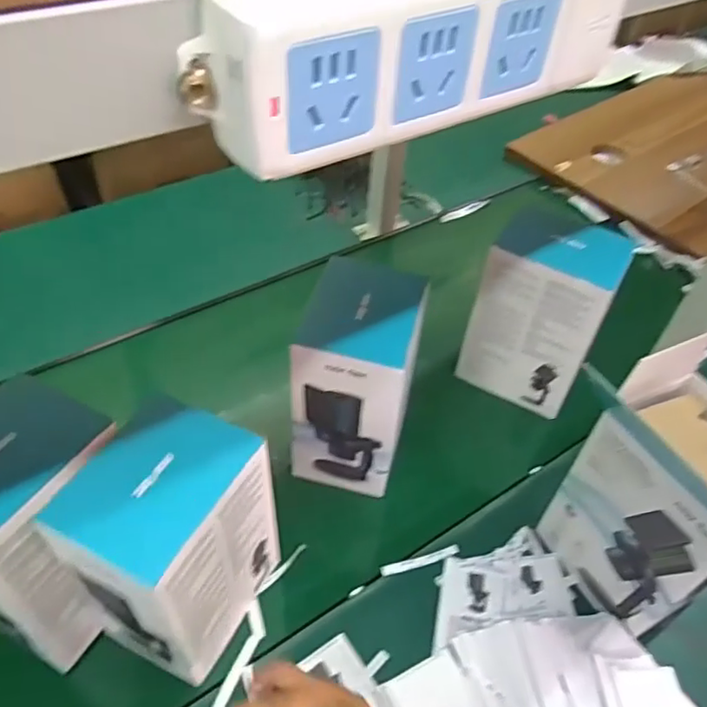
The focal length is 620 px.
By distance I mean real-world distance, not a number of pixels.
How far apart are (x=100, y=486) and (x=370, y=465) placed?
1.046ft

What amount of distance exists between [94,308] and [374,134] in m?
1.115

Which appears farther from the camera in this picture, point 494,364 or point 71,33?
point 494,364

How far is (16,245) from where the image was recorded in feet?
3.719

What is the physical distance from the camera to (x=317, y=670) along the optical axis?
2.000 ft

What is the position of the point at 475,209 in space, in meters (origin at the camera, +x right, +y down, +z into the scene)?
(0.229, -0.269, 1.166)

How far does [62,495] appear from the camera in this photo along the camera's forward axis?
0.475 meters

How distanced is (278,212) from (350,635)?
0.808 m

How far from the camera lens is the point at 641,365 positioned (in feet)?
1.702

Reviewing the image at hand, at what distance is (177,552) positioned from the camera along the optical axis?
45.0cm

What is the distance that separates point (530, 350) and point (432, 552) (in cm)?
28.6

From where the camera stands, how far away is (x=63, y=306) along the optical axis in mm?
1183

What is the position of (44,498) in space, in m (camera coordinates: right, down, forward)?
(-0.237, 0.111, 0.470)

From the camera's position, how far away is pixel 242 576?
23.35 inches

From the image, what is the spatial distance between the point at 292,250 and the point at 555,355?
0.596 metres

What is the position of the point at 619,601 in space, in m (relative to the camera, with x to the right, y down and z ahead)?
(0.275, 0.257, 0.626)

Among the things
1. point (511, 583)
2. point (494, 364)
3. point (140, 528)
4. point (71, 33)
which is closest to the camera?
point (71, 33)

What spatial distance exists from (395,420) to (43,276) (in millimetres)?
837

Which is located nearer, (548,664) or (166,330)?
(548,664)

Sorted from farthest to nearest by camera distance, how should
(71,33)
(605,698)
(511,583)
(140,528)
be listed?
(511,583)
(605,698)
(140,528)
(71,33)

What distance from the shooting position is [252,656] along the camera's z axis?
0.605m

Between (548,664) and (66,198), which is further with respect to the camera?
(66,198)

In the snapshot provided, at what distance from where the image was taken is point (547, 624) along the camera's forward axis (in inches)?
23.81
